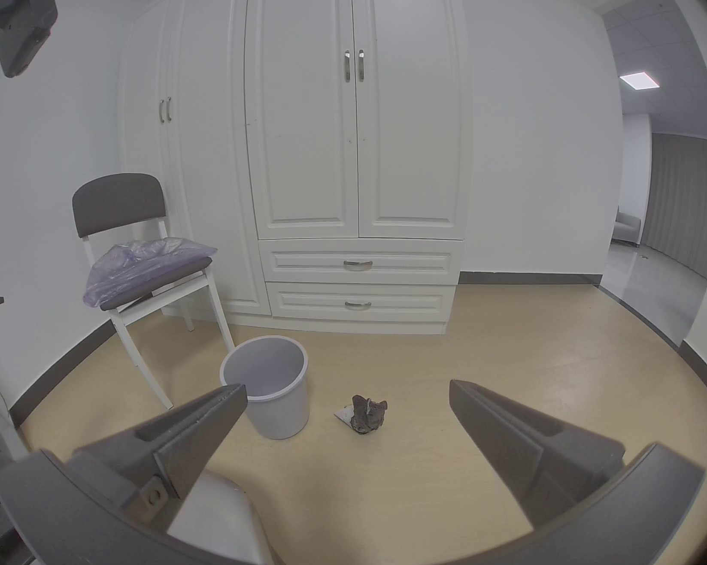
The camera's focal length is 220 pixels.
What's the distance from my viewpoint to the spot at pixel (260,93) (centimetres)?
58.4 centimetres.
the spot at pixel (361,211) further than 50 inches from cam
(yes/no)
No.
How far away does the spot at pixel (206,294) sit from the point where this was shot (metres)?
0.978 metres.
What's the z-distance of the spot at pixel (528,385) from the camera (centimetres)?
67.3 centimetres.
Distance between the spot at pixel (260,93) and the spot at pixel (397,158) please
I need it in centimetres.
53.8 centimetres.
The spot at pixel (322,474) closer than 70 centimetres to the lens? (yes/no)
Yes.
